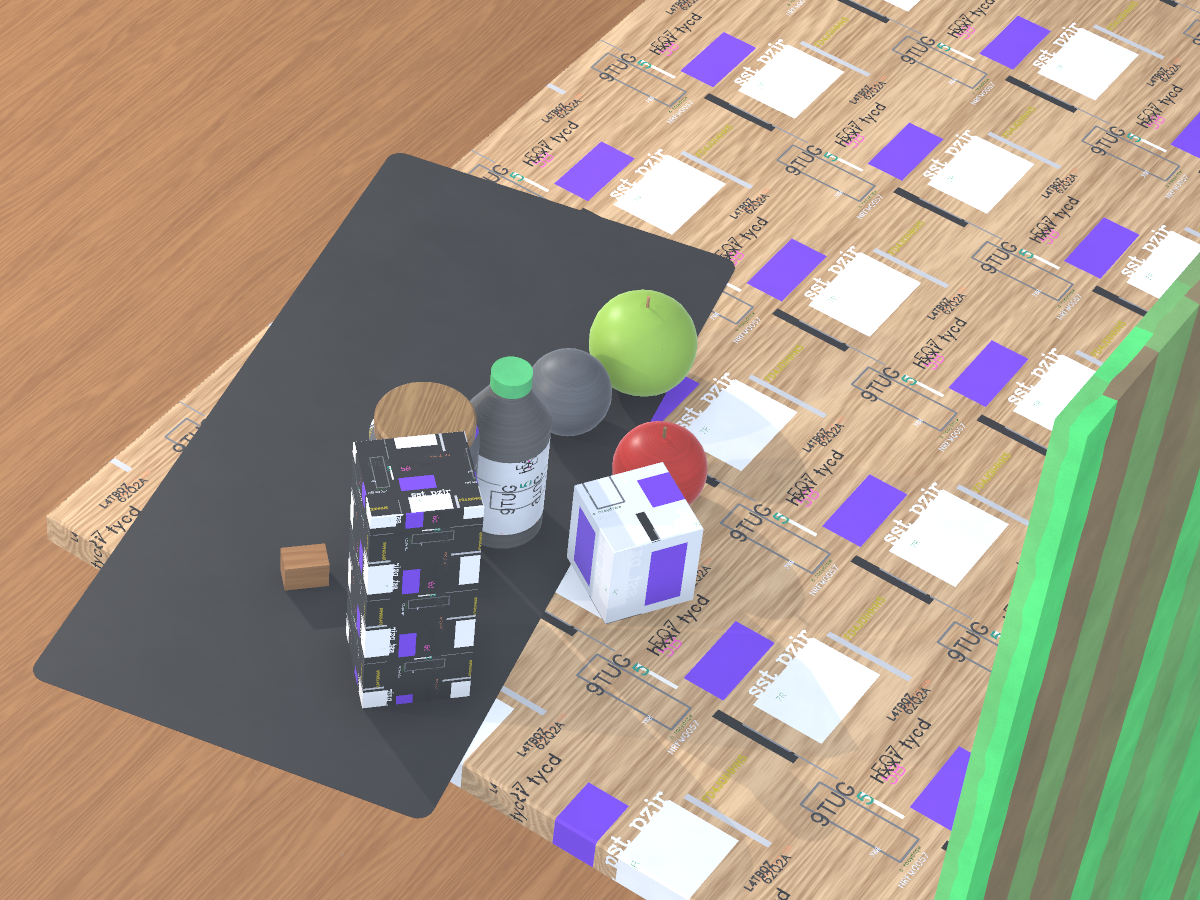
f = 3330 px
Input: What's the depth to the ball at [572, 390]?
Output: 2.50 m
Input: In this picture, how far from the camera is the bottle at [512, 454]?
Output: 2.39 m
Input: What distance separates the spot at pixel [593, 593] from the camera?
Output: 2.42 m
Input: I'd like to know the distance between the ball at [572, 390] and the bottle at [512, 454].
Output: 0.13 m
Input: The spot at pixel [447, 690] — depth?
Output: 2.35 m
